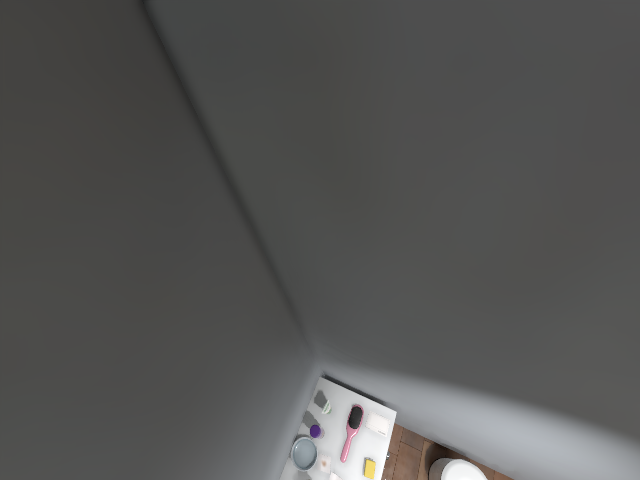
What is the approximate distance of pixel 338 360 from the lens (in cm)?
108.9

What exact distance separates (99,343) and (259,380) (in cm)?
50.6

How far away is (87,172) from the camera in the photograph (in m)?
0.245

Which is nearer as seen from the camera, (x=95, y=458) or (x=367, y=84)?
(x=367, y=84)

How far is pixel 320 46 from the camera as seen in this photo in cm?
21.8

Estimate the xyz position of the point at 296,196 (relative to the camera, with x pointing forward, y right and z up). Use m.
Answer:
(0.381, -0.032, 0.060)

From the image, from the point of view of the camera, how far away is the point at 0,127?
7.52 inches

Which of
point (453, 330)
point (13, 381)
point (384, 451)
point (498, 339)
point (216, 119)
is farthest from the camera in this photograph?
point (384, 451)

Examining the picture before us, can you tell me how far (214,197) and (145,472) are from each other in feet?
1.402

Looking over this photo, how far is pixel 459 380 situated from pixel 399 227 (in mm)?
569

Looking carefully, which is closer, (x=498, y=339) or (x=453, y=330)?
(x=498, y=339)

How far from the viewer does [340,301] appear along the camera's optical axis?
2.001 feet

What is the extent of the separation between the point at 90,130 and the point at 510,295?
1.619ft

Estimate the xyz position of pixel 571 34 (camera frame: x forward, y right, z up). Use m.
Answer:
(0.159, 0.145, 0.118)

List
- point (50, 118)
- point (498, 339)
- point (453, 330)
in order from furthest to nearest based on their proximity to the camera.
point (453, 330) > point (498, 339) > point (50, 118)

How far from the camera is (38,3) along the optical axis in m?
0.192

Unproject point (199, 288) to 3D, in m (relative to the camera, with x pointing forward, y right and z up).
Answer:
(0.420, -0.184, -0.074)

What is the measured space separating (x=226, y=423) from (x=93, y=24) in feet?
2.315

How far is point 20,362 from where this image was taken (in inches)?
9.31

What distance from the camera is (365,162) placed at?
288mm

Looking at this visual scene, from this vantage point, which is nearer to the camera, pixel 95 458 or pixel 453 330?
pixel 95 458

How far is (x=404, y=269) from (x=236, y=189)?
285 mm

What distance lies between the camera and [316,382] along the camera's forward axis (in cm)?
141.5
